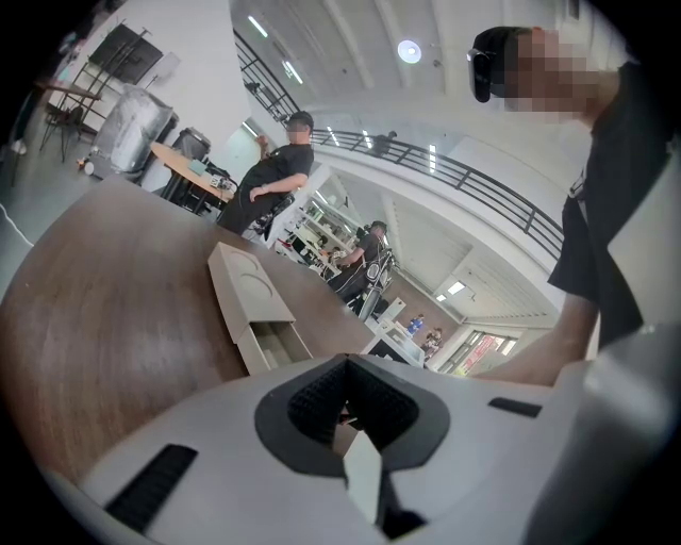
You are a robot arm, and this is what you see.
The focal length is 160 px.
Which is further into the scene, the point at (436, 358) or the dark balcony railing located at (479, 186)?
I think the point at (436, 358).

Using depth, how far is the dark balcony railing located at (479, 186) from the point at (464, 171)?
Roughly 0.39 metres in a straight line.

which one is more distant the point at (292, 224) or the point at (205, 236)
The point at (292, 224), it's more distant.

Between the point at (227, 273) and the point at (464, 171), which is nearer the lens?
The point at (227, 273), by the look of it.

